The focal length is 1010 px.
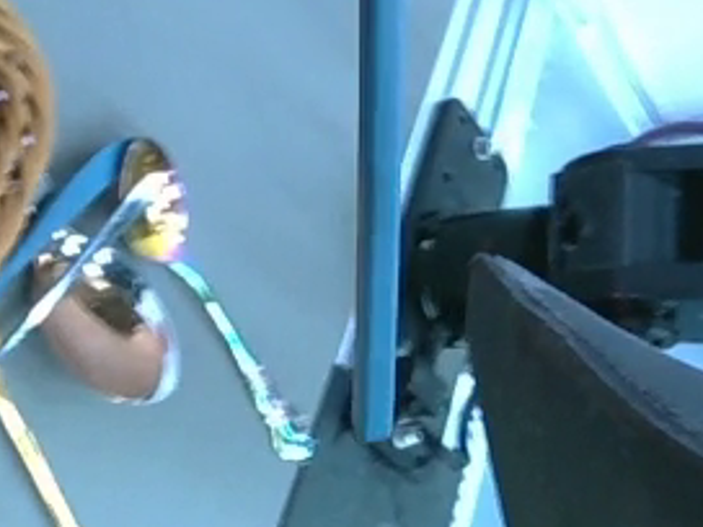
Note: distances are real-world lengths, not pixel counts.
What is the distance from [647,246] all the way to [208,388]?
18.4cm

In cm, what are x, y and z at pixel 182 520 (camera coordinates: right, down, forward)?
(-6.4, 9.5, 38.4)

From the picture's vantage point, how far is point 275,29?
44.9cm

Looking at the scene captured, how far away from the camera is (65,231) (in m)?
0.334

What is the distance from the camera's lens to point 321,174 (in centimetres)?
47.1

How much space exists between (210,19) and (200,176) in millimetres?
68

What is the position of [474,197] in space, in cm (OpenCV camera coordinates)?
(6.5, -3.7, 56.5)

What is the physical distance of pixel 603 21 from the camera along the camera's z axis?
759mm

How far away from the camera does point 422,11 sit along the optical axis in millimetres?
558

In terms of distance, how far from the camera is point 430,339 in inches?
19.96

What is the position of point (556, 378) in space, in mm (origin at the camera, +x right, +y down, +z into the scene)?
(21, 12, 110)

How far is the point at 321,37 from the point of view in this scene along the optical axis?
47.9 cm

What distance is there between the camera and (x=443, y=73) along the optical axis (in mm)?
571

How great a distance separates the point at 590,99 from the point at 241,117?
0.382 metres

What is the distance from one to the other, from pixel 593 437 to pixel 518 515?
28 millimetres

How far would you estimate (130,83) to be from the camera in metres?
0.374
